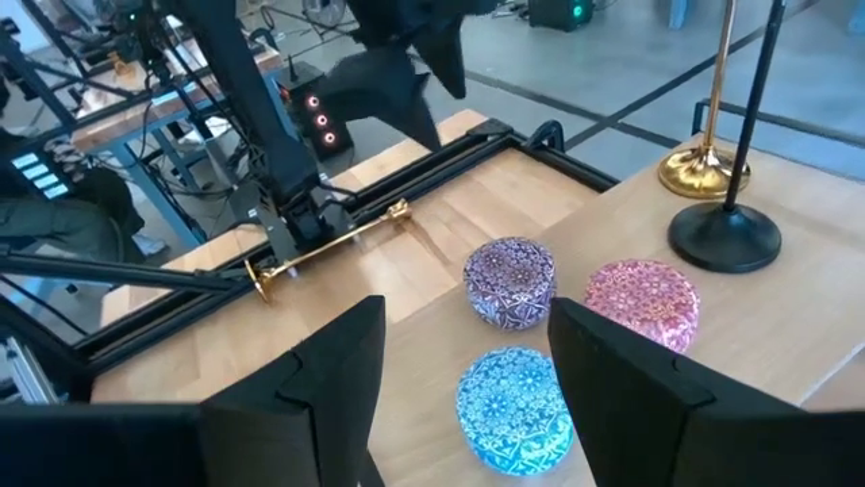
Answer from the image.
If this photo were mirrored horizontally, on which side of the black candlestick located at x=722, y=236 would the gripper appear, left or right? Right
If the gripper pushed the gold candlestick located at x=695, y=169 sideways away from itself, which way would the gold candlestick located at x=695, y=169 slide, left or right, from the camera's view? Right
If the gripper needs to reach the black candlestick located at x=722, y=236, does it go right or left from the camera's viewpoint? Right
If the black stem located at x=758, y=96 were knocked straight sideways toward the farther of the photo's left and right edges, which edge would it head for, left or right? Left
